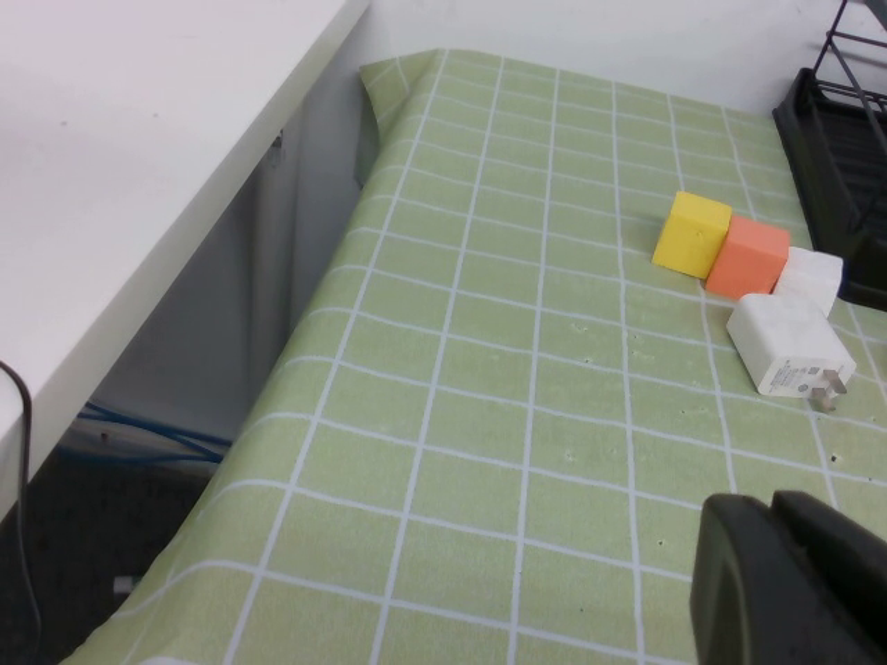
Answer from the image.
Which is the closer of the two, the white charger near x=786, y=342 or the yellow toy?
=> The white charger
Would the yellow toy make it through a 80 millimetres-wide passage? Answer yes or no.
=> Yes
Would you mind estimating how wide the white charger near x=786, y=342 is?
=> 53 millimetres
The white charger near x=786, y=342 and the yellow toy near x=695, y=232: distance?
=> 97 millimetres
